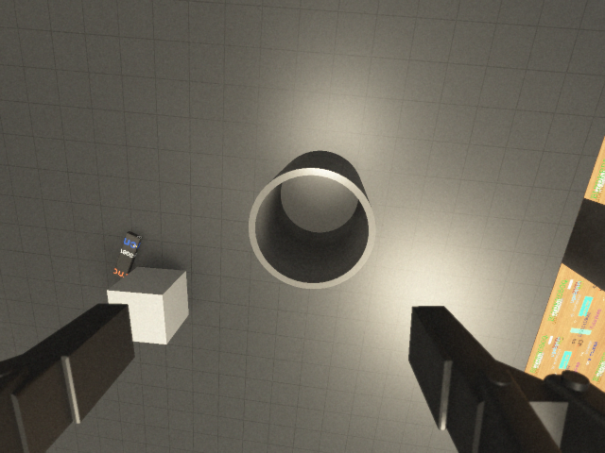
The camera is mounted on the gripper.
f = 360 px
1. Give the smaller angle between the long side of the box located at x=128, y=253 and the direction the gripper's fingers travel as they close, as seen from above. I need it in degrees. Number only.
64
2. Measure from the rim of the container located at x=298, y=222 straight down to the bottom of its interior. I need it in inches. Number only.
4
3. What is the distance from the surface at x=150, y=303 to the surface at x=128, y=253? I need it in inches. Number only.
3
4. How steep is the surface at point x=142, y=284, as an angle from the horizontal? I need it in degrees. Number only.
90
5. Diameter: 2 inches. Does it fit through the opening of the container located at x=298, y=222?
yes
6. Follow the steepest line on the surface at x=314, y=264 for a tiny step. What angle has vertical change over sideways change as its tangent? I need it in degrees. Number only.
90
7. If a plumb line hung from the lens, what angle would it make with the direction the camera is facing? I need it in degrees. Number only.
18
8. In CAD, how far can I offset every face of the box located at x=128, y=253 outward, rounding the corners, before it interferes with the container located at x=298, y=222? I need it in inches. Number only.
6
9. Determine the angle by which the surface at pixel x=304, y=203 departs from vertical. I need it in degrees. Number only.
90
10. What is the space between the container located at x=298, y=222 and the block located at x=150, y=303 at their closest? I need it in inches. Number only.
5
